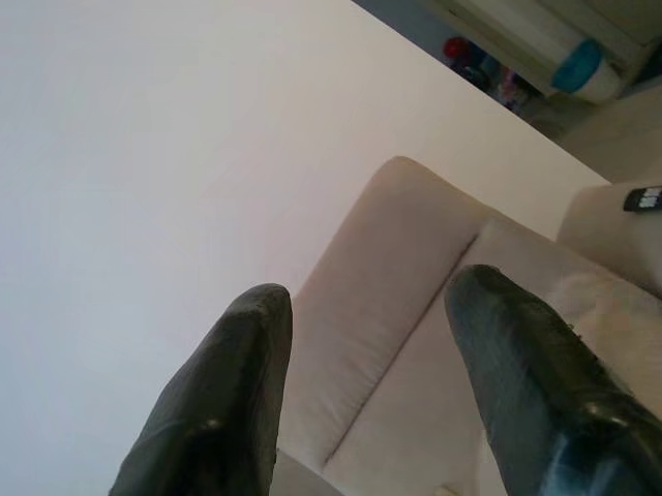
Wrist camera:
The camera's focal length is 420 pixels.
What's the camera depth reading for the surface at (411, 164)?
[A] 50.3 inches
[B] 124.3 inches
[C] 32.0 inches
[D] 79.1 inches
[C] 32.0 inches

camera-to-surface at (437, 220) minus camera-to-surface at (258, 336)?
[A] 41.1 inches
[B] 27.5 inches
[B] 27.5 inches

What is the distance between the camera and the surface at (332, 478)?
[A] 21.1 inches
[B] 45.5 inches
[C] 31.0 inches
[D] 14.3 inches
[C] 31.0 inches

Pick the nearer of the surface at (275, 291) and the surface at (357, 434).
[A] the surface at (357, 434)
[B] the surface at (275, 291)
[B] the surface at (275, 291)

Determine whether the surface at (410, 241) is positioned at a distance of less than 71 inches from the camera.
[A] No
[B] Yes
[B] Yes

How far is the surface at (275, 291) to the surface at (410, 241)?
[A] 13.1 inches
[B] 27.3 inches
[B] 27.3 inches

